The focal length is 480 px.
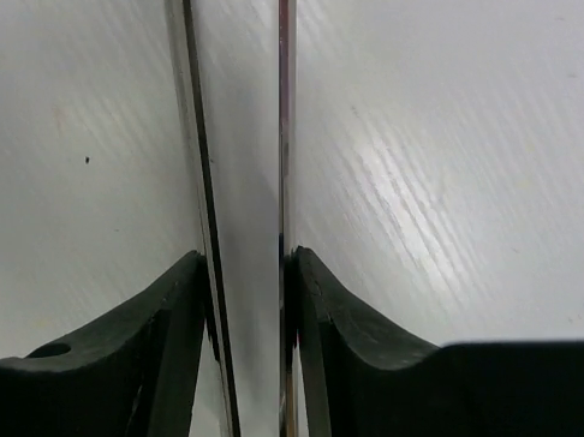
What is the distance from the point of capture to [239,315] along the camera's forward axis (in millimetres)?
174

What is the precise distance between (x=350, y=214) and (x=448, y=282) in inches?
1.76

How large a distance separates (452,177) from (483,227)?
2.2 centimetres

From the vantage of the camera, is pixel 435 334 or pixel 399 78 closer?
pixel 399 78

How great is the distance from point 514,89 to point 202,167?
0.106 meters

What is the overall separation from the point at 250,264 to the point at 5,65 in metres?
0.105

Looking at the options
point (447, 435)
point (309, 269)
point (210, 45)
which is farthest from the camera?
point (210, 45)

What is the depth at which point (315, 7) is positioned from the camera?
0.479 ft

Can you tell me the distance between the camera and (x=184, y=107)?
152mm

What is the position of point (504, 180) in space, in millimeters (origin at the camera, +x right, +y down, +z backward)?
(72, -13, -165)

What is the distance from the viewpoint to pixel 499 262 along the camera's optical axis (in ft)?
0.568

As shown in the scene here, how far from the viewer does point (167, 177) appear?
0.521 feet

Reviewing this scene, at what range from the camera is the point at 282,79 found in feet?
0.492

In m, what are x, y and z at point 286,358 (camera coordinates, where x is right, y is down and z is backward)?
(-0.002, 0.052, -0.178)

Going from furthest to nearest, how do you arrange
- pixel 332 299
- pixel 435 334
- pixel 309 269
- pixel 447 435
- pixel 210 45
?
1. pixel 435 334
2. pixel 210 45
3. pixel 309 269
4. pixel 332 299
5. pixel 447 435

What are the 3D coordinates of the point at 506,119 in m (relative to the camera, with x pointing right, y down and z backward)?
(0.071, -0.033, -0.159)

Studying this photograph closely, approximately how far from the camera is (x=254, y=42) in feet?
0.486

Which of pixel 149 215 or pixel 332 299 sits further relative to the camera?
pixel 149 215

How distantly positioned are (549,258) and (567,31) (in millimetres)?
77

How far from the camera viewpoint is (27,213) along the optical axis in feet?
0.524

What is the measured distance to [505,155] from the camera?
0.162m

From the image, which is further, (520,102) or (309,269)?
(520,102)

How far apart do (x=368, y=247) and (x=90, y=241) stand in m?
0.098
